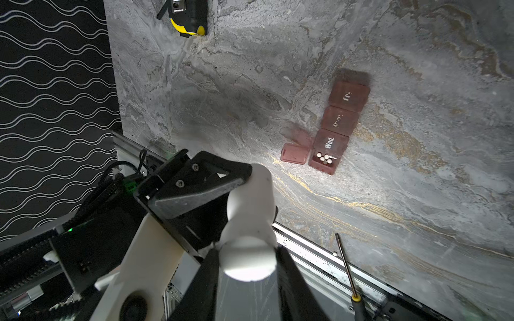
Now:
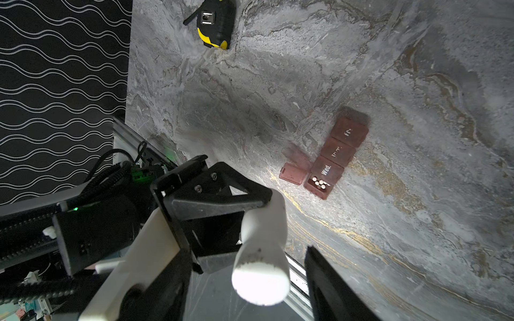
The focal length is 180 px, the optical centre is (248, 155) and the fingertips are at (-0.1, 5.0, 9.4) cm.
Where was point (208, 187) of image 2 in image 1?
[193, 180]
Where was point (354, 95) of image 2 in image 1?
[349, 53]
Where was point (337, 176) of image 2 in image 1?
[342, 147]
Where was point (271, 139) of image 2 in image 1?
[267, 121]
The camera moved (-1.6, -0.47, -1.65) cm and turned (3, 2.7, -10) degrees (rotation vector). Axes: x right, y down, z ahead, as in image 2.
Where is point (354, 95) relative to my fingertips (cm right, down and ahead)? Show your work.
Same point in image 1: (349, 53)
Lens distortion: small, but non-square pixels can throw off triangulation
Depth ≈ 24.9 cm
Right of the camera ≈ 14.8 cm
Down from the camera ≈ -7.9 cm
From the fingertips = (right, down, depth) - fingertips = (14.8, -7.9, 24.9) - (-0.1, 5.0, 9.4) = (14.9, -12.9, 15.5) cm
Is that point where the fingertips would close? no
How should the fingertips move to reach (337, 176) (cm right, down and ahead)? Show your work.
Same point in image 1: (342, 147)
Lens distortion: small
Corrected for the turn = (342, 147) rotated by (-3, -2.7, 10) degrees = (331, 172)
Parallax in x = 331 - 337 = -6 px, too small to triangulate
Depth ≈ 25.6 cm
Right of the camera ≈ 12.6 cm
Down from the camera ≈ 2.8 cm
From the fingertips = (right, down, depth) - fingertips = (12.6, 2.8, 25.6) - (-0.1, 5.0, 9.4) = (12.7, -2.2, 16.2) cm
Is that point where the fingertips would close? no
